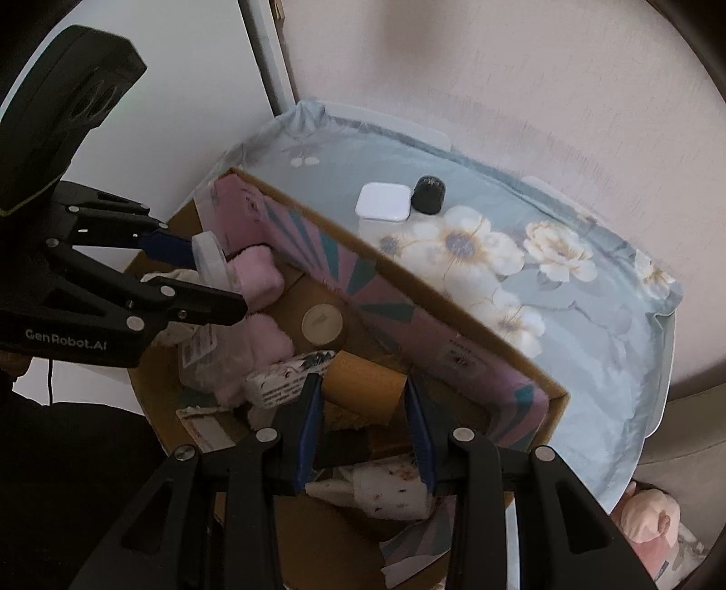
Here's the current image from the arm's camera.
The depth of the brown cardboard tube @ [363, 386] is 10.7 centimetres.
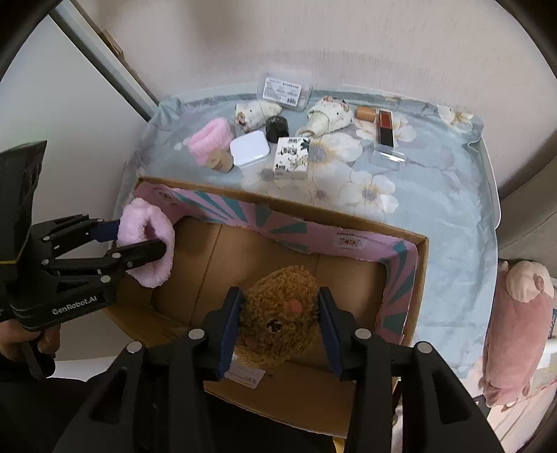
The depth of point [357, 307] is 21.6 centimetres.
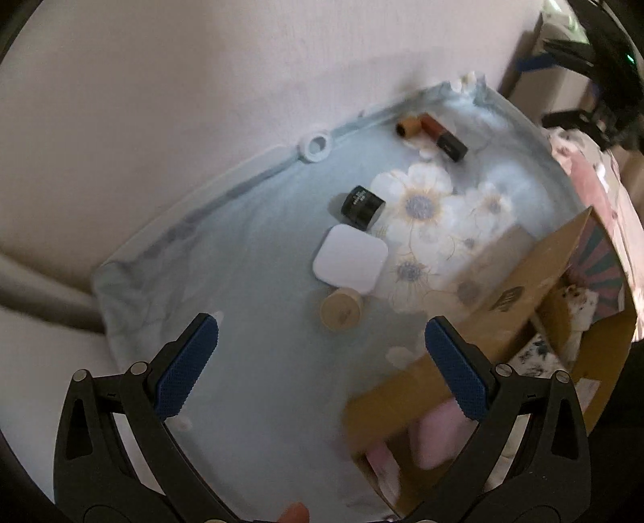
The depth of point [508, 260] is 23.1 centimetres.
